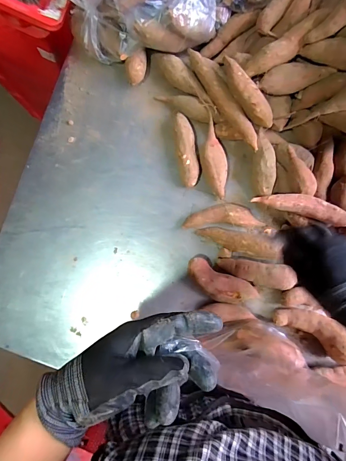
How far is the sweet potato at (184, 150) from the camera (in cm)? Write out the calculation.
Edges: (180, 113), (192, 187)
Physical span ≈ 12.2 cm
Span in the image = √((192 − 180)² + (187 − 113)²) = 75 px
Focal length ≈ 310 px
Depth = focal length × physical span ÷ span in the image = 310 × 12.2 ÷ 75 = 50.4 cm
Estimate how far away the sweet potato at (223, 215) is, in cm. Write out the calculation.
Edges: (183, 224), (265, 224)
Physical span ≈ 13.1 cm
Span in the image = 265 − 183 = 82 px
Depth = focal length × physical span ÷ span in the image = 310 × 13.1 ÷ 82 = 49.5 cm
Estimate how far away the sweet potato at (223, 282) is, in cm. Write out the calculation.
Edges: (190, 260), (256, 298)
Physical span ≈ 11.9 cm
Span in the image = √((256 − 190)² + (298 − 260)²) = 76 px
Depth = focal length × physical span ÷ span in the image = 310 × 11.9 ÷ 76 = 48.5 cm
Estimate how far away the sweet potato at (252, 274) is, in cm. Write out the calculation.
Edges: (218, 267), (297, 279)
Physical span ≈ 12.5 cm
Span in the image = √((297 − 218)² + (279 − 267)²) = 80 px
Depth = focal length × physical span ÷ span in the image = 310 × 12.5 ÷ 80 = 48.4 cm
